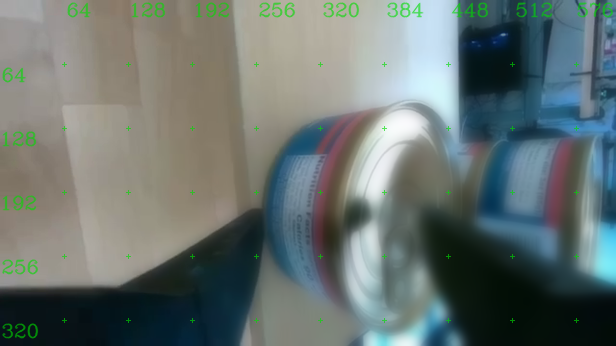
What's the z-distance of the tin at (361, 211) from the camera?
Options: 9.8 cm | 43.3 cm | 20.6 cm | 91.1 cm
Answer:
9.8 cm
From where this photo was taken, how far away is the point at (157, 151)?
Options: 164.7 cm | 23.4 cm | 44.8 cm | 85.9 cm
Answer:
23.4 cm
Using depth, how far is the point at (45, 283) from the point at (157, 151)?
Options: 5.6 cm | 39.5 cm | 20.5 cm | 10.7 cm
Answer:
10.7 cm
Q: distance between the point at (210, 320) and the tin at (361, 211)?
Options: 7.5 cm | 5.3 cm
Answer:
5.3 cm
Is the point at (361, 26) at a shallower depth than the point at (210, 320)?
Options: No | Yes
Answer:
No
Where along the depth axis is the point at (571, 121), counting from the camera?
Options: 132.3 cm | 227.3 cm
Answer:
227.3 cm
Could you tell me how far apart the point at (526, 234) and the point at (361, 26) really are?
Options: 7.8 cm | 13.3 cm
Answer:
13.3 cm
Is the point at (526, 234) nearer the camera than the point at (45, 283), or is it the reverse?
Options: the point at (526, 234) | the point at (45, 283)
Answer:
the point at (526, 234)
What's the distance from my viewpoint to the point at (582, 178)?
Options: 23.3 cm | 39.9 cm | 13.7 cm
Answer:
13.7 cm
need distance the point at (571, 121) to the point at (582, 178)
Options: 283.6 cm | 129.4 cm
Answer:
283.6 cm
